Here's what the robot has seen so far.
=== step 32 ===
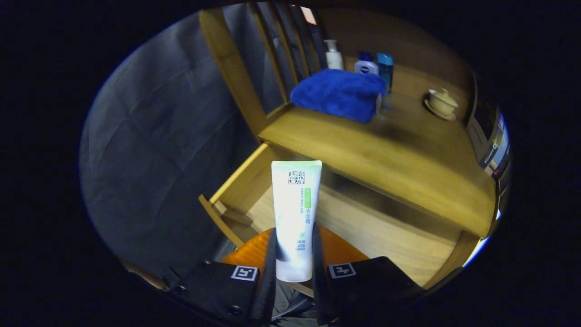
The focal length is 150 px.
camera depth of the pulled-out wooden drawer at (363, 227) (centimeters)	27
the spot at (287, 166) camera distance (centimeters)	11
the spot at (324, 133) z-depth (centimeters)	25
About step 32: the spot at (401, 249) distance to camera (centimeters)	21
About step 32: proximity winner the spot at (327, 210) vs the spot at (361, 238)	spot at (361, 238)
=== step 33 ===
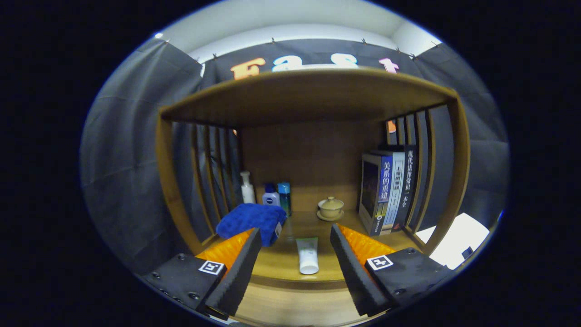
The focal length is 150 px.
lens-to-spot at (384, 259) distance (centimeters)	6
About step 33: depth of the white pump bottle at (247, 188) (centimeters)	57
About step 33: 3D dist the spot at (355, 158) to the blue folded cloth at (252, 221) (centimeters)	46
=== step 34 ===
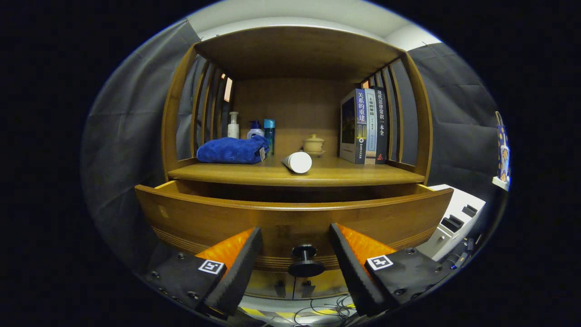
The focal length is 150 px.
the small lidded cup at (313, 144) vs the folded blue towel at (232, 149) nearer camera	folded blue towel
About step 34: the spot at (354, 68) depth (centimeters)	37
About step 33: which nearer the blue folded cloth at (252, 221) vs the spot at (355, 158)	blue folded cloth at (252, 221)
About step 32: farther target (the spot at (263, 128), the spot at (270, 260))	spot at (263, 128)
